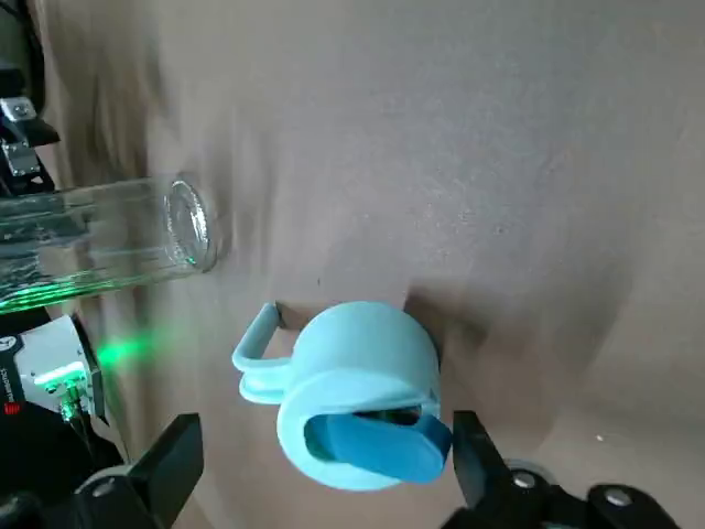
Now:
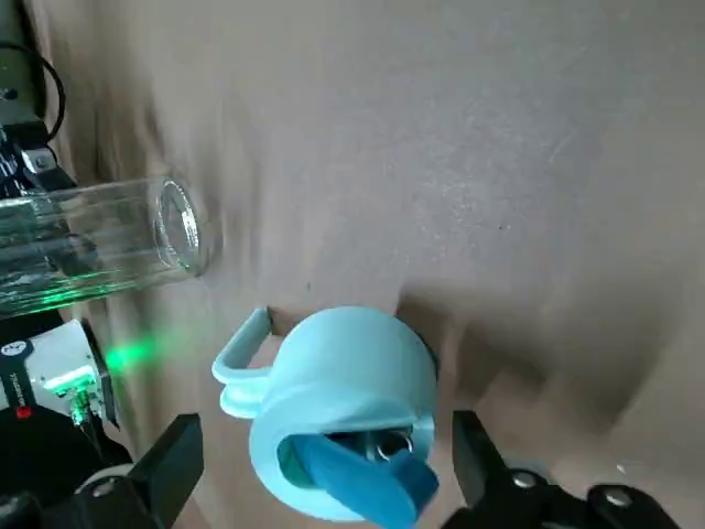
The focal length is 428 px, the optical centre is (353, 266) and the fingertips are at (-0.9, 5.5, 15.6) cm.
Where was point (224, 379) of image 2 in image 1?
[243, 368]
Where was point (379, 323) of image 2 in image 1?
[391, 316]
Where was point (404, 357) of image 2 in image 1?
[413, 346]
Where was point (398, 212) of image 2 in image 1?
[407, 215]
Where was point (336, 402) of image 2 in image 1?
[356, 387]
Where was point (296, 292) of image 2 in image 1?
[307, 288]
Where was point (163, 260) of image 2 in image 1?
[169, 257]
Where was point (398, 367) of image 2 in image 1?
[408, 355]
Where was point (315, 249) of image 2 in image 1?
[325, 248]
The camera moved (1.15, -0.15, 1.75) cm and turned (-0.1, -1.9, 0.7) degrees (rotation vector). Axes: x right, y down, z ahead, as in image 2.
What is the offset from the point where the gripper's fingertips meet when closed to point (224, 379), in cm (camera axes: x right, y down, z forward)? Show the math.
In image 1: (243, 368)
Lens distortion: small
With the camera's turn undone = (243, 368) rotated by (0.1, 1.9, -0.7) degrees = (259, 368)
Disparity in x = 259 - 224 = 35 px
Pixels from centre = 259 - 353 = -94 px
Depth = (focal length × move right - pixels from centre × move ahead) / disparity = (428 × 1.15 - (-94) × 1.75) / 35 = (492.2 - (-164.5)) / 35 = 656.7 / 35 = 18.8 cm
Right of the camera = (x - centre x) × depth / focal length = (224 - 353) × 18.8 / 428 = -5.7 cm
Down from the camera = (y - centre y) × depth / focal length = (379 - 266) × 18.8 / 428 = 5.0 cm
From the fingertips = (right, down, depth) - fingertips = (-5.7, 5.0, 18.8) - (-0.9, 5.5, 15.6) = (-4.8, -0.5, 3.2) cm
Is that point where the fingertips would close? no
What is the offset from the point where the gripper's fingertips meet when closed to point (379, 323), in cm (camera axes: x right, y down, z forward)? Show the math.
In image 1: (391, 316)
Lens distortion: small
With the camera's turn undone = (391, 316) rotated by (0.1, 1.9, -0.7) degrees = (406, 315)
Disparity in x = 406 - 379 = 27 px
Pixels from centre = 406 - 353 = 53 px
Depth = (focal length × move right - pixels from centre × move ahead) / disparity = (428 × 1.15 - 53 × 1.75) / 27 = (492.2 - 92.75) / 27 = 399.45 / 27 = 14.8 cm
Right of the camera = (x - centre x) × depth / focal length = (379 - 353) × 14.8 / 428 = 0.9 cm
Down from the camera = (y - centre y) × depth / focal length = (323 - 266) × 14.8 / 428 = 2.0 cm
From the fingertips = (right, down, depth) - fingertips = (0.9, 2.0, 14.8) - (-0.9, 5.5, 15.6) = (1.8, -3.5, -0.8) cm
Is that point where the fingertips would close? no
